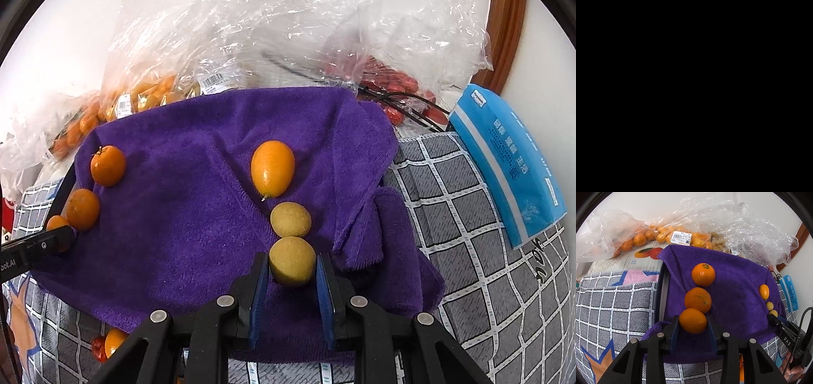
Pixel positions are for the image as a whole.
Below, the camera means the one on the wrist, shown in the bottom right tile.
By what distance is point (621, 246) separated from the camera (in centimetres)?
16.0

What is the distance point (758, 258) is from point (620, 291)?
15.53 inches

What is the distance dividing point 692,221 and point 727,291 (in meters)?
0.20

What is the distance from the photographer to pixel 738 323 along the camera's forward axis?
0.501 ft

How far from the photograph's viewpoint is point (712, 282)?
6.29 inches

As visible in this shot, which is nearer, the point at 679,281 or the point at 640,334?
the point at 640,334

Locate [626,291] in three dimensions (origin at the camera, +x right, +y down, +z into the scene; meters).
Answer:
(-0.125, -0.005, 0.138)

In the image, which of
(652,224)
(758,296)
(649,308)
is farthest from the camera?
(652,224)

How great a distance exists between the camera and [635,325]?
0.12 meters

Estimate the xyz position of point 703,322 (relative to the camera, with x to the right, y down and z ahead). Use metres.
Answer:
(0.013, 0.033, 0.104)

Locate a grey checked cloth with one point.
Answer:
(613,307)

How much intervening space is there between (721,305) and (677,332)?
99 mm

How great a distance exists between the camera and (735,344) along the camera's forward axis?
0.200 ft

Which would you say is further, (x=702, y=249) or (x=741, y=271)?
(x=741, y=271)

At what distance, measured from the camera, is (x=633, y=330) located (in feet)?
0.36

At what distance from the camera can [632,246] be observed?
18.5 cm

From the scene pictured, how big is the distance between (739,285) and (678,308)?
148 mm

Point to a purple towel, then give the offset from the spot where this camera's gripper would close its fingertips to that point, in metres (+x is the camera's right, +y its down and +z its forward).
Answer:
(731,283), offset (0.088, -0.059, 0.062)

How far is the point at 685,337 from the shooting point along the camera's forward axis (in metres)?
0.12
